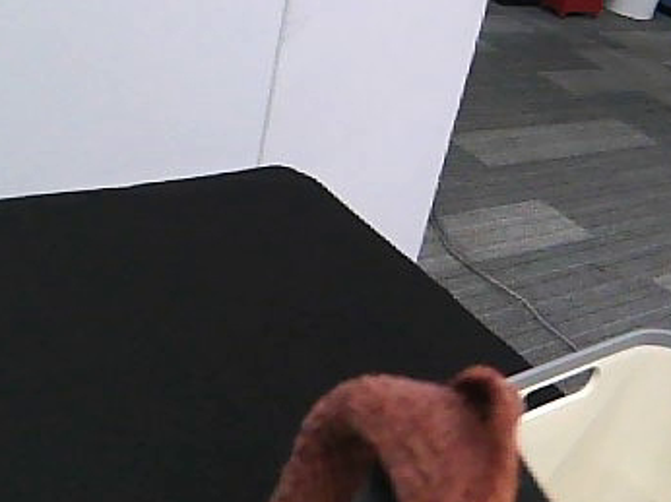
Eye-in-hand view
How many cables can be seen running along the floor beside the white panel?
There is one cable on the floor.
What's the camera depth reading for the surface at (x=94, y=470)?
Somewhere near 2.5 ft.
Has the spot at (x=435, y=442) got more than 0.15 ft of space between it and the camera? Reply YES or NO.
YES
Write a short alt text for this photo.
A fuzzy reddish-brown item in front of a black tabletop, with a white partition behind and a carpeted floor to the right.
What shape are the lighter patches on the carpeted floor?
Roughly rectangular
